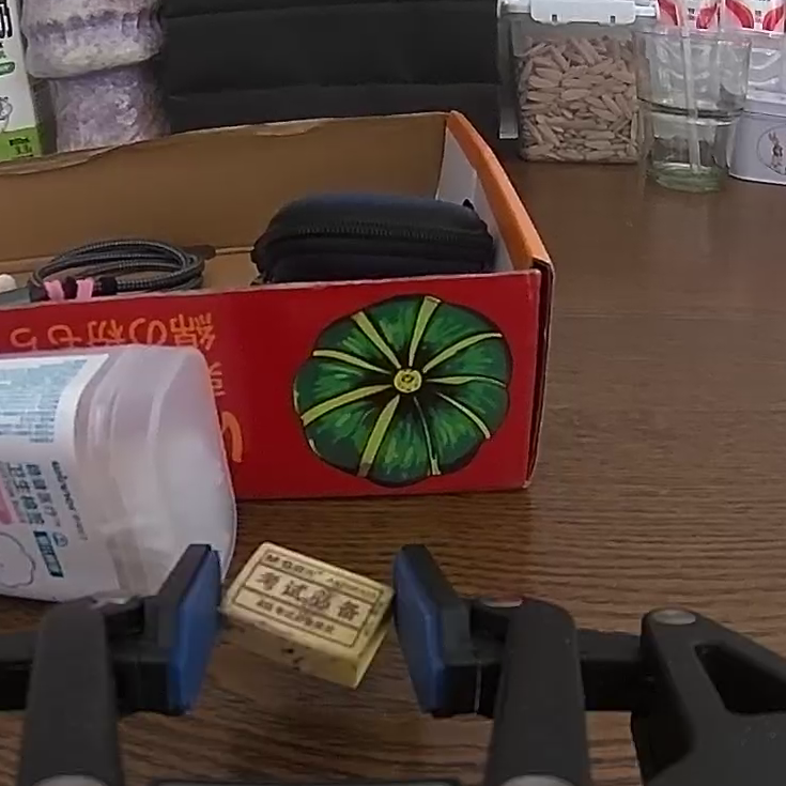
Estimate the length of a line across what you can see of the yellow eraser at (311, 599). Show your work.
Physical size ≈ 1.9 cm
Edges: (288, 663), (325, 562)
Apparent size = sqrt((325 - 288)^2 + (663 - 562)^2) = 108 px
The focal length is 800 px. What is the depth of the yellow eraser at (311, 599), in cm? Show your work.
Depth = focal length * physical size / apparent size = 800 * 1.9 / 108 = 14.1 cm
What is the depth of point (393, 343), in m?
0.211
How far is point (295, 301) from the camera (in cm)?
20.6
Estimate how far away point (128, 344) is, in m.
0.214
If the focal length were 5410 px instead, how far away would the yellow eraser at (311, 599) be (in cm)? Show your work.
Depth = focal length * physical size / apparent size = 5410 * 1.9 / 108 = 95.2 cm
